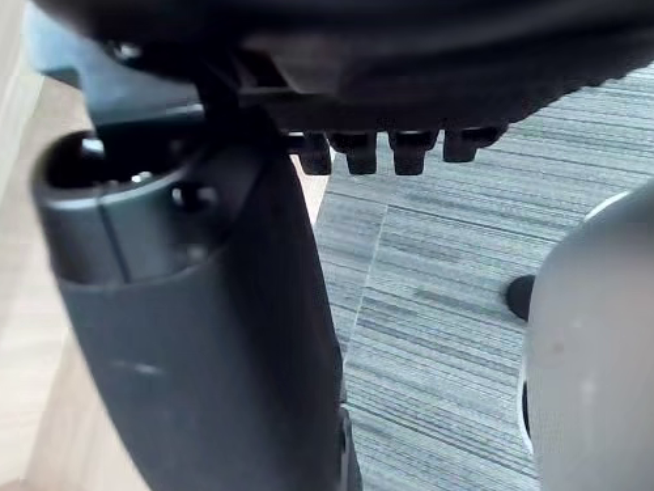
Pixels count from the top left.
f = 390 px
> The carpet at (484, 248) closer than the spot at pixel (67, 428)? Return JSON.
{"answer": true}
